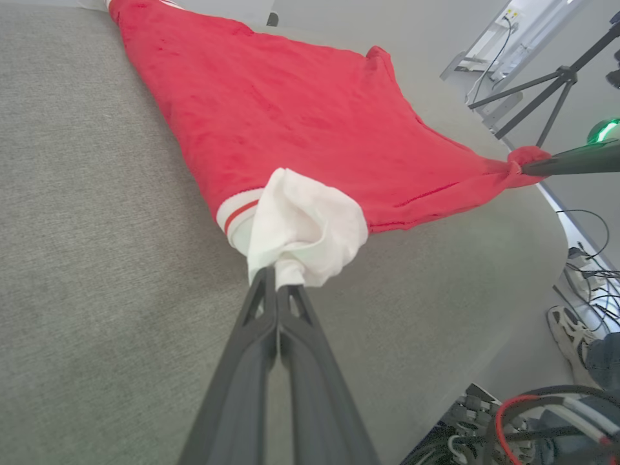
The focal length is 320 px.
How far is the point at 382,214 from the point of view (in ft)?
0.862

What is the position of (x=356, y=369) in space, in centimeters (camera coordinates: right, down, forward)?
(3.2, 9.4, 22.7)

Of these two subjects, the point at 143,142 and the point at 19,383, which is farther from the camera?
the point at 143,142

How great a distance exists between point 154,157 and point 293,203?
0.153 m

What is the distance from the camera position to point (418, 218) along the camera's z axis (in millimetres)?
279

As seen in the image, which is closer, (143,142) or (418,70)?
(143,142)

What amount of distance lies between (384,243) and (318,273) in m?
0.193

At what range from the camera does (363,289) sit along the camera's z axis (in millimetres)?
259

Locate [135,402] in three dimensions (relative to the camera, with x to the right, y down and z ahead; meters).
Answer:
(-0.088, 0.087, 0.156)

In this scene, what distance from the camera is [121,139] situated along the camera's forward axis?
214mm

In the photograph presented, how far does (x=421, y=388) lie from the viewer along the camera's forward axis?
24.5 centimetres

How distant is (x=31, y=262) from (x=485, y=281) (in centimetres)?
37.9

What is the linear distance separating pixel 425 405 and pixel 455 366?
0.048 meters

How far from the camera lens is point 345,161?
29.2cm

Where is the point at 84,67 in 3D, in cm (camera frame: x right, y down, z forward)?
(-18.1, -13.4, 23.6)

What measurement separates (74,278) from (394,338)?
0.220 meters

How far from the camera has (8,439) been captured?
0.127 meters

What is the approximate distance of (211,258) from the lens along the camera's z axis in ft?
0.675

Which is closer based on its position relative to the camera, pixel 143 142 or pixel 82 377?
pixel 82 377

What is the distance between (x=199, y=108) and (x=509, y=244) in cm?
37.4

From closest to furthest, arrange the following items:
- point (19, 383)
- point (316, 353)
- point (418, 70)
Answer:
point (316, 353)
point (19, 383)
point (418, 70)

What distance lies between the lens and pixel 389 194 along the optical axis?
28.8 cm

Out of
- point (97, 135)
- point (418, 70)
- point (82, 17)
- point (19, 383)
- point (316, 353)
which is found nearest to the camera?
point (316, 353)
